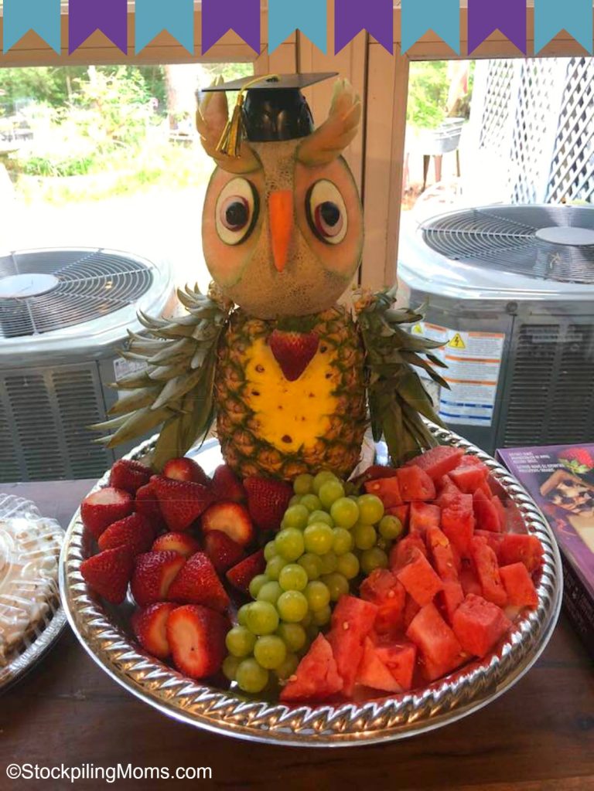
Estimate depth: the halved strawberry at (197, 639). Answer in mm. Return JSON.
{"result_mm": 742}
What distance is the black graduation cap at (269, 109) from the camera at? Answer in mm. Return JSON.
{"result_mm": 729}
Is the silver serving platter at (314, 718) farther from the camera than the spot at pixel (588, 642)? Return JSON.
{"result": false}
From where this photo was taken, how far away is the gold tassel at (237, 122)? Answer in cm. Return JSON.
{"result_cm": 71.7}
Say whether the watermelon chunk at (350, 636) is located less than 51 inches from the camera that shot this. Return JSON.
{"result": true}
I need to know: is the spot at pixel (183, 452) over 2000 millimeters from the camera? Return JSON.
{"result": false}
